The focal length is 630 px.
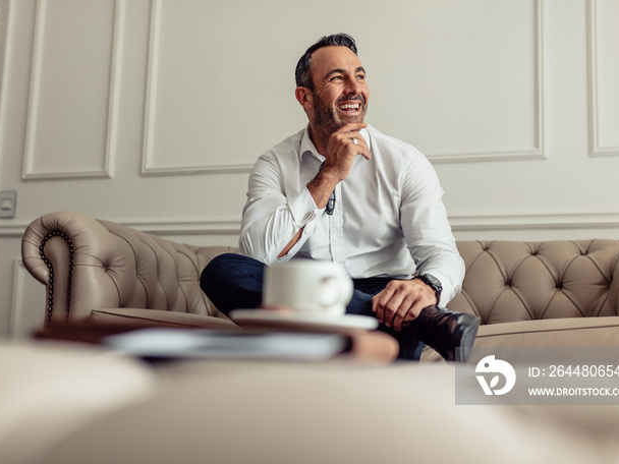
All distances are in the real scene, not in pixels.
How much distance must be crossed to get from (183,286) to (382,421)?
182cm

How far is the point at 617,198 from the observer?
7.47 ft

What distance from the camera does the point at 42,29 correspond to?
303 cm

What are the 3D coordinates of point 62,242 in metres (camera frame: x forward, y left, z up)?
(1.63, 0.64, -0.03)

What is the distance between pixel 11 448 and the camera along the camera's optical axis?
323 millimetres

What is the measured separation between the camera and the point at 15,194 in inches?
115

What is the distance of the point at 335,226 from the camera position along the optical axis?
175 centimetres

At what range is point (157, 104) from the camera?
2818mm

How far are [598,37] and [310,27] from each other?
113 centimetres

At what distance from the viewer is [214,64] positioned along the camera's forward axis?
277 centimetres

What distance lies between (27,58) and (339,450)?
127 inches

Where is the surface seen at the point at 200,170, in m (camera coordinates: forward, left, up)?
(2.69, 0.47, 0.26)

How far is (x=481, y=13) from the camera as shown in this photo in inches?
98.3

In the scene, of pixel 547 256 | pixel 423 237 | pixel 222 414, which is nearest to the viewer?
pixel 222 414

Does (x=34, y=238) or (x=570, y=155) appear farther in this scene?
(x=570, y=155)

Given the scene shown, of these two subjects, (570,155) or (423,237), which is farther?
(570,155)

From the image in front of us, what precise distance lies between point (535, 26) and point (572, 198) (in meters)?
0.69

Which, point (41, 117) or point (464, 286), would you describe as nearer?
point (464, 286)

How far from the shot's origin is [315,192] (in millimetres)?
1593

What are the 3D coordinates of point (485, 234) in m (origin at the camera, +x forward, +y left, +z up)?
(2.37, -0.66, -0.01)

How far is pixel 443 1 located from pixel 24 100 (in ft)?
6.53

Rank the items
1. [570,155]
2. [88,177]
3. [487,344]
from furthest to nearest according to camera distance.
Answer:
1. [88,177]
2. [570,155]
3. [487,344]

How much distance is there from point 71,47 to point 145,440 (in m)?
3.02
